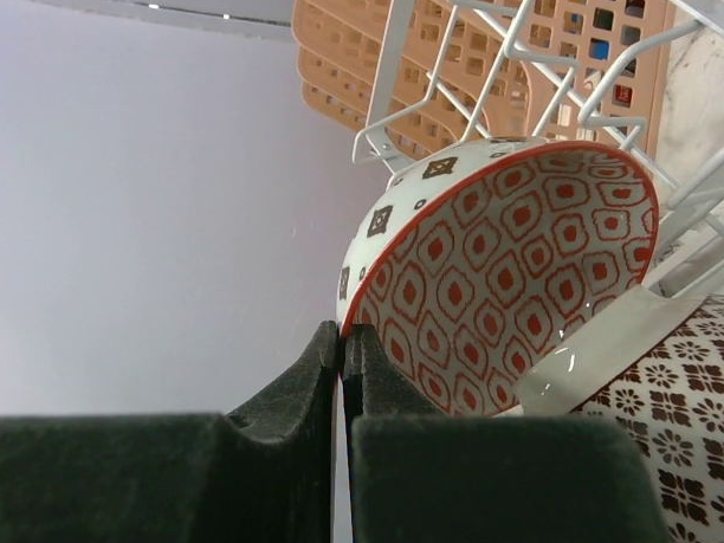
Prompt: Taking the surface at (486, 420) as the closer one, how much farther is the surface at (88, 98)?
Response: 56.2 cm

Prompt: What's the z-distance of the surface at (373, 169) from the camera?
Response: 61.8 cm

Prompt: closer to camera: the surface at (152, 55) or the surface at (678, 361)?
Response: the surface at (678, 361)

Prompt: Give the depth of the surface at (564, 511) relative to the camera.
Response: 3.0 cm

Prompt: If I'm looking through this camera, how far away is the surface at (228, 109)?
Response: 60.8 cm

Prompt: Can you measure the surface at (373, 169) to the surface at (564, 511)?
Response: 60.7 cm

